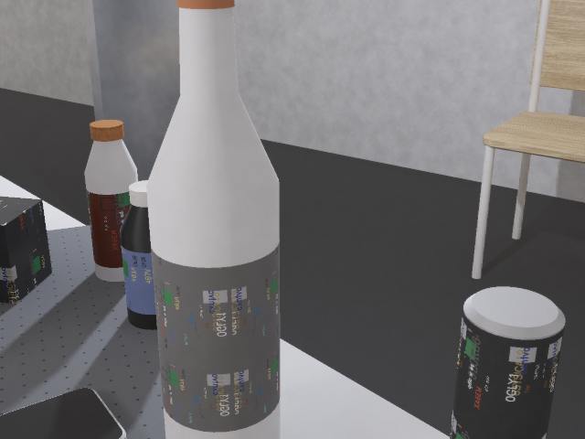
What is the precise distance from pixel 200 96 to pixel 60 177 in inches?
117.24

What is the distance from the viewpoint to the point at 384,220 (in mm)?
2746

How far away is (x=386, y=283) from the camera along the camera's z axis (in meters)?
2.266

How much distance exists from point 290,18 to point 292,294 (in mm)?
1722

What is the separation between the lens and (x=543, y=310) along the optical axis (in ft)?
1.275

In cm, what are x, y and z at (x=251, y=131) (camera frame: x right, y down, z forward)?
(-2.2, -4.9, 40.2)

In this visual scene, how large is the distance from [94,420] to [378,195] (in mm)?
2563

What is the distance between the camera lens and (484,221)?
7.305 ft

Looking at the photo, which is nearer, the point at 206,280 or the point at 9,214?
the point at 206,280

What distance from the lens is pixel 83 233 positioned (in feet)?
2.693

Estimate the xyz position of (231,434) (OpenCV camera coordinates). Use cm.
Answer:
(-3.7, 13.1, 44.2)

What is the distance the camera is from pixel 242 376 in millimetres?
429

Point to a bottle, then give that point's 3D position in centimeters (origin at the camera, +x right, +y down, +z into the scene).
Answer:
[108, 196], at (-17.1, -2.2, 67.8)

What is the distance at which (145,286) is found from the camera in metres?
0.612

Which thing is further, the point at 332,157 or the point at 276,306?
the point at 332,157

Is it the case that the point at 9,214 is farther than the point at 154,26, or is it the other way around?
the point at 154,26

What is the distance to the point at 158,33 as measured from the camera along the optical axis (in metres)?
2.327

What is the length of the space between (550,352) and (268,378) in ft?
0.542
